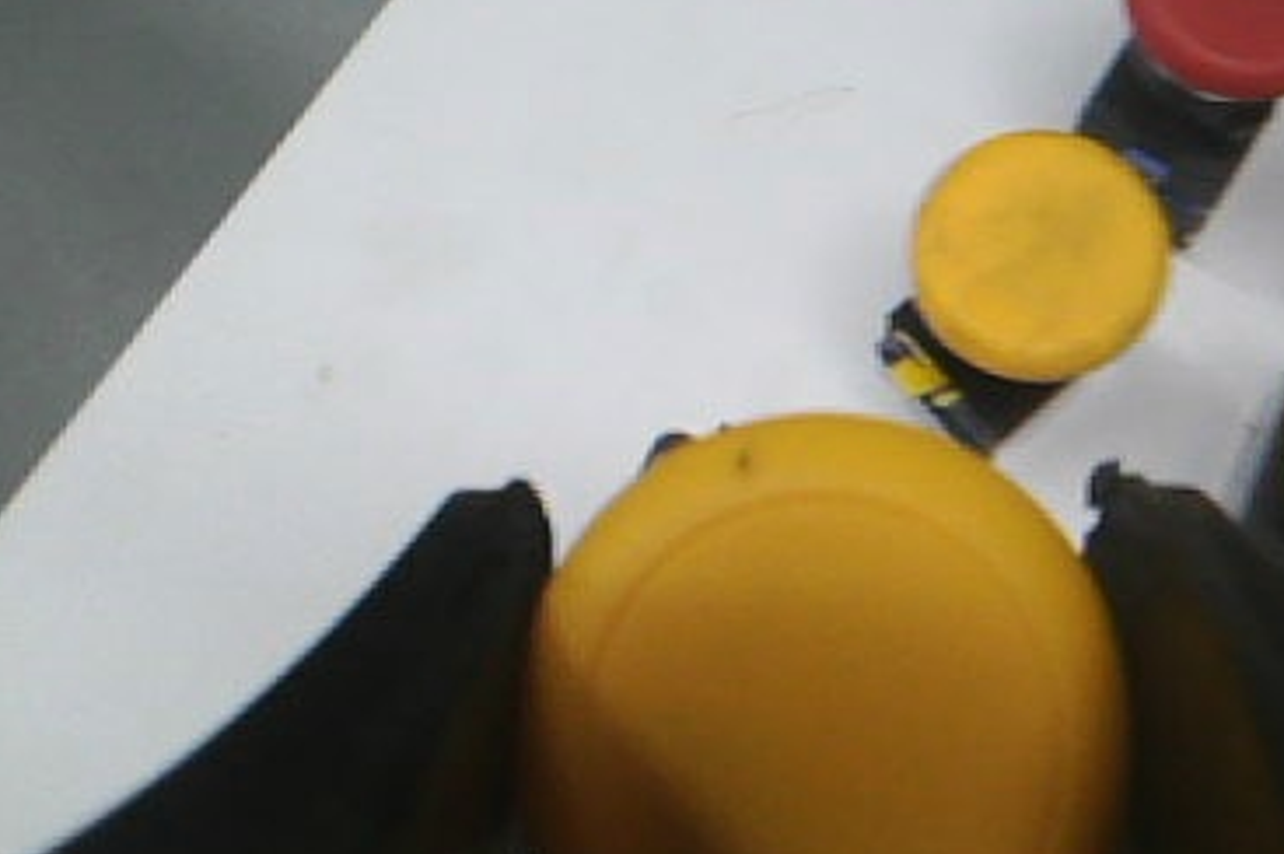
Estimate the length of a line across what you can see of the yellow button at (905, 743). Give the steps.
Physical size ≈ 3.7 cm
Opposite edges: (526, 743), (1124, 743)
Size in pixels = 1124 - 526 = 598 px
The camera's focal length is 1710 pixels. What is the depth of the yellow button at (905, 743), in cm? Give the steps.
Depth = focal length · physical size / size in pixels = 1710 · 3.7 / 598 = 10.6 cm
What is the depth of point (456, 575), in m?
0.106
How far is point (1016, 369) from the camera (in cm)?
24.4
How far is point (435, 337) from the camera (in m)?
0.322
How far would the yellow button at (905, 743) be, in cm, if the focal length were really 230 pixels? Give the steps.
Depth = focal length · physical size / size in pixels = 230 · 3.7 / 598 = 1.4 cm
